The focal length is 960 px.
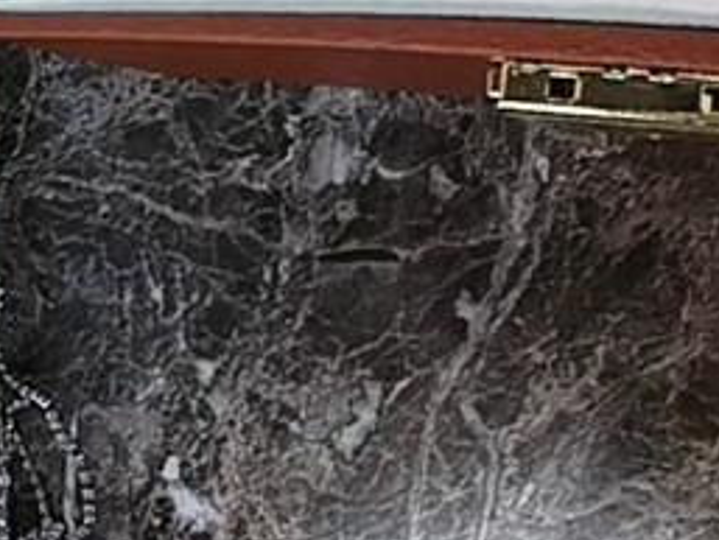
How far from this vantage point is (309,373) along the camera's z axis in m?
0.188

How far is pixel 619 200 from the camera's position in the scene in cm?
15.7

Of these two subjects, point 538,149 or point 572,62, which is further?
point 538,149

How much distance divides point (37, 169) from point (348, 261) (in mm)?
90

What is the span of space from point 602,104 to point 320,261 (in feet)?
0.298

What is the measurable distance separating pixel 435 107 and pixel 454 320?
38mm

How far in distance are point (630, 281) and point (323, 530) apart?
0.076 meters

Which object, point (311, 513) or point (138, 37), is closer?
point (138, 37)

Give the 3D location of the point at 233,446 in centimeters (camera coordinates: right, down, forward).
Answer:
(-2.5, 3.7, 19.7)

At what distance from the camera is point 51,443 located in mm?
224

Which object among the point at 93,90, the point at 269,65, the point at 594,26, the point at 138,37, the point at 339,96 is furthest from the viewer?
the point at 93,90

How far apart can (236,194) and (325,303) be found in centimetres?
3.0

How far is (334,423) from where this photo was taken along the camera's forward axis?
0.185m

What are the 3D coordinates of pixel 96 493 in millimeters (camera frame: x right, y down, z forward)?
(-60, 54, 217)

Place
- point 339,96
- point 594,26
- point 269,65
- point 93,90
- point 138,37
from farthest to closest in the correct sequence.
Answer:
point 93,90 → point 339,96 → point 269,65 → point 138,37 → point 594,26

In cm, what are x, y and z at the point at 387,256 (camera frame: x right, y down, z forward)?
(0.5, -0.3, 17.9)

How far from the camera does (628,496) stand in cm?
15.7

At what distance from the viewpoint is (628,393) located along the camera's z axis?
15.7 cm

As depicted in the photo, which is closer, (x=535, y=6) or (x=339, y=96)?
(x=535, y=6)

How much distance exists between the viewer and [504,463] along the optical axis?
168 mm

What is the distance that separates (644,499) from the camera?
0.510 ft

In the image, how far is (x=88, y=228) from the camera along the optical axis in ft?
0.708

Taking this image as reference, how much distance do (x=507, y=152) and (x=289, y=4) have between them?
0.062 m
